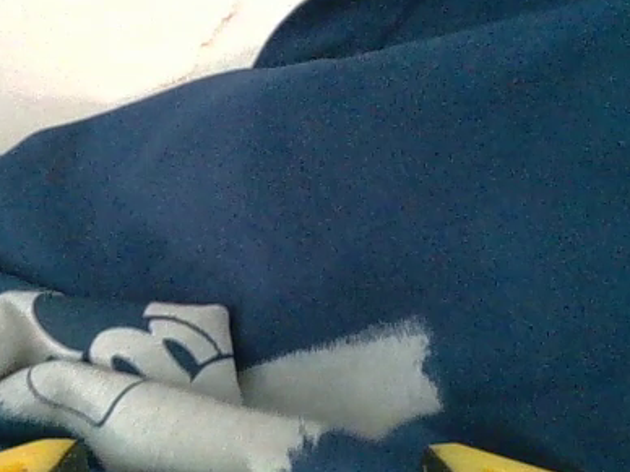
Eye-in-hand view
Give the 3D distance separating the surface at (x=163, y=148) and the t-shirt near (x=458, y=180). 8.3 centimeters
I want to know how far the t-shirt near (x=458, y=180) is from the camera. 13.6 centimeters
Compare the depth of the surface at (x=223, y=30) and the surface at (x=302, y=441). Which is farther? the surface at (x=223, y=30)
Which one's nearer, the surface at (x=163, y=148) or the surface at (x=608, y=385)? the surface at (x=608, y=385)
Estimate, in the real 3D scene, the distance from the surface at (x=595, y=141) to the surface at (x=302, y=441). 7.8 centimeters
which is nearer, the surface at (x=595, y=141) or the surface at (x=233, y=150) the surface at (x=595, y=141)
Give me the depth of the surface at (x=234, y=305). 15.5 centimeters
